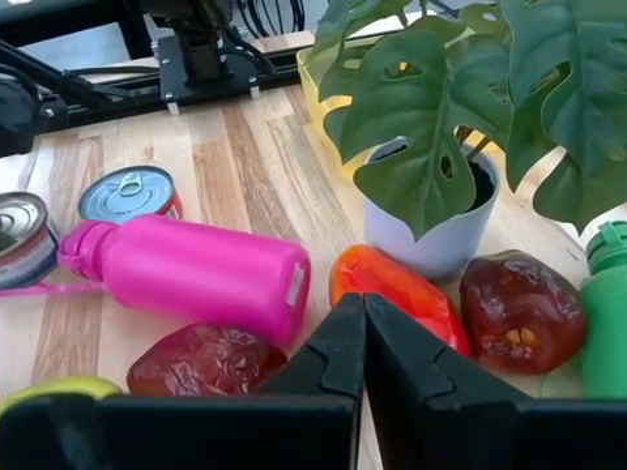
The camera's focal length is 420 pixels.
Give the depth of pixel (x=594, y=28) relative to the camera. I need it in centimetres. Reply in plain English.
The depth is 17.5 cm.
Give the depth of pixel (x=238, y=287) relative to the camera. I need it in centimetres. Reply in plain English.
The depth is 27.0 cm.
Give the depth of pixel (x=169, y=54) relative to the camera. I need it in centimetres. Reply in plain English.
The depth is 61.9 cm.
Give the depth of pixel (x=307, y=179) relative to the camera. I need it in centimetres. Reply in plain English.
The depth is 44.0 cm.
